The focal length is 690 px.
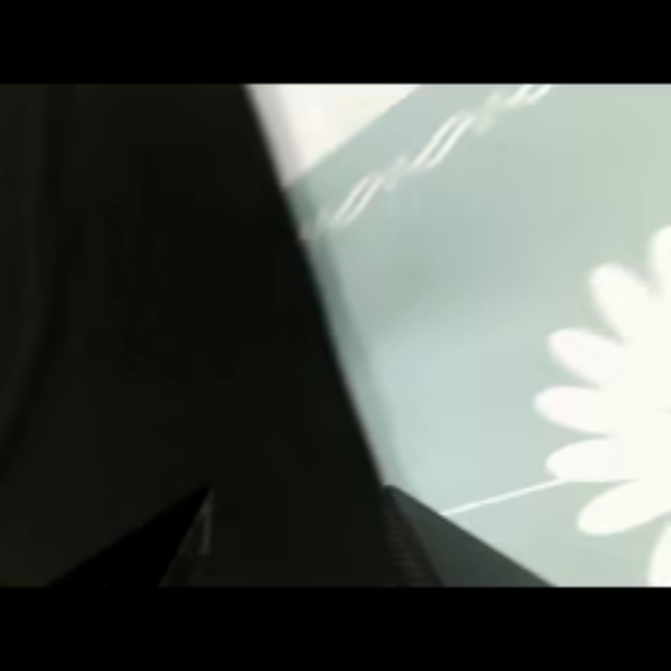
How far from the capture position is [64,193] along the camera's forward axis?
0.33 metres

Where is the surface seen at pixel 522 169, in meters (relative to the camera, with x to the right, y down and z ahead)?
(0.072, -0.063, 0.213)

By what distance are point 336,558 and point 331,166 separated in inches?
6.33

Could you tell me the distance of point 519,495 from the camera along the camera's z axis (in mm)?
248

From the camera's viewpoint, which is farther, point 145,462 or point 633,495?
point 145,462

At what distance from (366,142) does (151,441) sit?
17.1 centimetres

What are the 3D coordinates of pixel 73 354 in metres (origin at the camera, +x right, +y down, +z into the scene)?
(-0.113, -0.009, 0.355)

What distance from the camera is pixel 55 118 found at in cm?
32.1

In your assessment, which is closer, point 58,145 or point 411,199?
point 411,199

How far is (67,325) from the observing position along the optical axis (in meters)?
0.36

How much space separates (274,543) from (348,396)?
77 millimetres

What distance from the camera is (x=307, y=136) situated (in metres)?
0.25

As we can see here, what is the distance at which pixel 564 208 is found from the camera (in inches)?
8.24

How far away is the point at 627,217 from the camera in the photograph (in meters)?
0.20

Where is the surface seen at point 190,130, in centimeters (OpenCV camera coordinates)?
(-4.1, -10.0, 28.2)

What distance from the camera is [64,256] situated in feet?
1.13

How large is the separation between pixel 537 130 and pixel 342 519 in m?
0.17

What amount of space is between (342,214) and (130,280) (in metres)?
0.12

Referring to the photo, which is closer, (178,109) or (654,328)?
(654,328)

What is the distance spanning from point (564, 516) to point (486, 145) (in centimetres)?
12.9

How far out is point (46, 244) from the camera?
1.145ft
